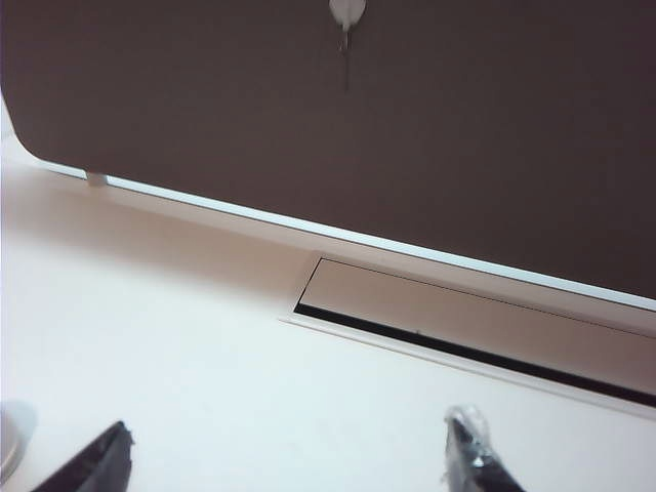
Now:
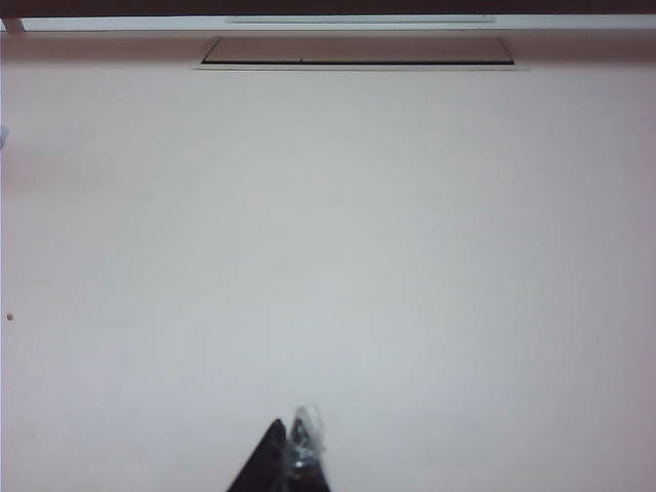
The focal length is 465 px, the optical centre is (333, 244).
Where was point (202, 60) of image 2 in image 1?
[296, 304]
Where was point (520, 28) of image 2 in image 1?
out of view
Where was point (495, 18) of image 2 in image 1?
out of view
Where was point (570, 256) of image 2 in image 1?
out of view
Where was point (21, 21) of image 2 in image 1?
[106, 175]
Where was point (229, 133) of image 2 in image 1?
out of view
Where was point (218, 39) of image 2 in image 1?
[320, 258]
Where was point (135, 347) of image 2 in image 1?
out of view
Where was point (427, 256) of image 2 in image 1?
out of view
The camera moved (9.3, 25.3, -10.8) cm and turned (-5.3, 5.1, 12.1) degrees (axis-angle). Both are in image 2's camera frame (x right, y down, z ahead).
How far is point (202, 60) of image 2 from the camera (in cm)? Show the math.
In image 1: (296, 304)
Lens distortion: small
Corrected for the turn = (296, 304) rotated by (5.3, -5.1, -12.1) degrees = (264, 272)
Shift in y = 272 - 60 = 212 px
Pixels from centre = 272 - 244 = 28 px
Depth = (focal length * move down - pixels from centre * move ahead) / shift = (465 * 25.3 - 28 * (-10.8)) / 212 = (11764.5 - (-302.4)) / 212 = 12066.9 / 212 = 56.9 cm
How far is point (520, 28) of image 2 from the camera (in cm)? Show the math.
In image 1: out of view, so can't triangulate
Depth by eye ~ 63.6 cm
